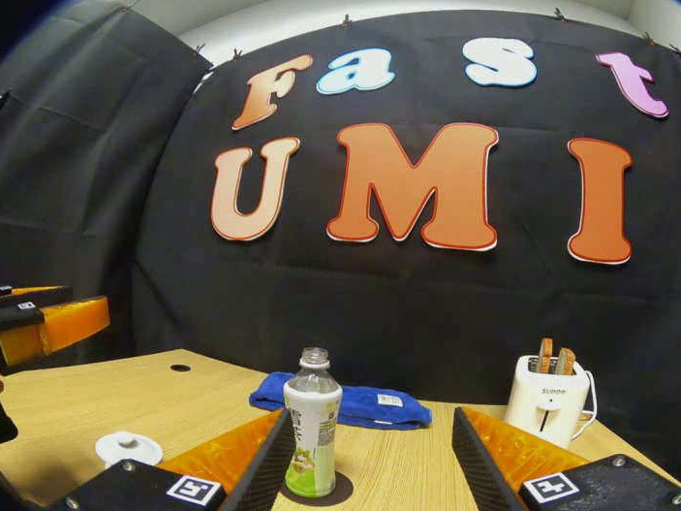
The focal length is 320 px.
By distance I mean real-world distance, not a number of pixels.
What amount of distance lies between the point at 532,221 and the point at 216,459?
0.606 m

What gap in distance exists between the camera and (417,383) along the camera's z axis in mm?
581

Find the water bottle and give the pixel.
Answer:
(312, 426)

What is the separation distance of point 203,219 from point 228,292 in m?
0.269

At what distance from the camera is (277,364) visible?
71.5cm

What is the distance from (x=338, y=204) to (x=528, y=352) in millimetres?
532

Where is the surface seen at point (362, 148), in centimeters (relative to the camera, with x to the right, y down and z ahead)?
(4.7, -28.0, 67.5)

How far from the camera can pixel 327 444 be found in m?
0.261

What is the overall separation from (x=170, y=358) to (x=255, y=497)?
0.836 metres

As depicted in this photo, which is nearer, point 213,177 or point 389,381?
point 389,381

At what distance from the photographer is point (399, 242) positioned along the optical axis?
2.007ft

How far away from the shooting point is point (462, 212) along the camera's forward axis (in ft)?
1.841

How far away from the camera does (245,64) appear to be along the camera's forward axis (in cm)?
103.2

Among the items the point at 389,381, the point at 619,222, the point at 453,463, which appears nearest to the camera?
the point at 453,463

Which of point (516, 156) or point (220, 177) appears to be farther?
point (220, 177)

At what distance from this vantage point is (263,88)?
91.3 centimetres

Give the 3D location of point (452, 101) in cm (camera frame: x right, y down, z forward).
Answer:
(25.2, -42.0, 61.3)

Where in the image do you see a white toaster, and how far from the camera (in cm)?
[549,397], 29.9 cm

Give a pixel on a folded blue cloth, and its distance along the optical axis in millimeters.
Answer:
[350,405], 501 millimeters

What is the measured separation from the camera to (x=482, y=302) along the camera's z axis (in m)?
0.532

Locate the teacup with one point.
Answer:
[128,448]

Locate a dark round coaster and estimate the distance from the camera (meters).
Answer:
(334, 494), 0.266 meters
